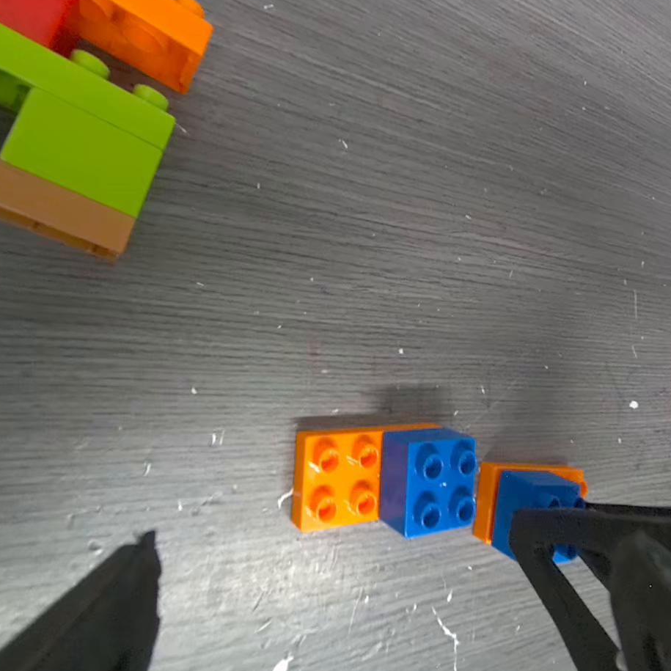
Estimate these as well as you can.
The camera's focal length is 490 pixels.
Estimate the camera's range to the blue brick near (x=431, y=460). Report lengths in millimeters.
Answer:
176 mm
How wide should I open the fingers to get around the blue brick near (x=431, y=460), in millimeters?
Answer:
36 mm
